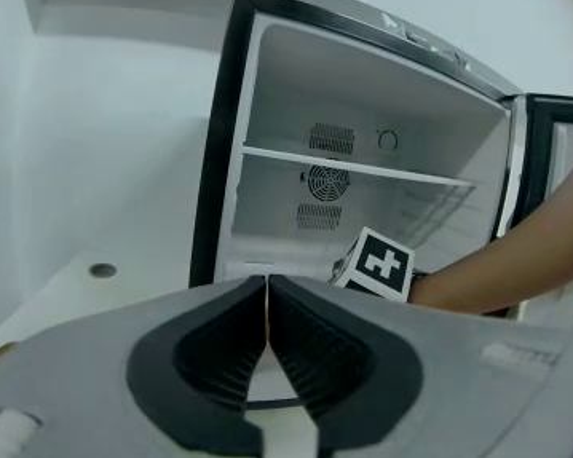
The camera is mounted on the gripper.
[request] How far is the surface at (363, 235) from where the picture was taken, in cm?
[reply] 25.9cm
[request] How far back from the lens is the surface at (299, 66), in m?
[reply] 0.235m
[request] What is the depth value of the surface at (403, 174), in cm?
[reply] 28.3cm
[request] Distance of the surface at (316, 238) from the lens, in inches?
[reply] 18.9in
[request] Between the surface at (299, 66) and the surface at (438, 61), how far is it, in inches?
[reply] 6.4in
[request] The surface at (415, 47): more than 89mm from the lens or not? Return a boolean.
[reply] True
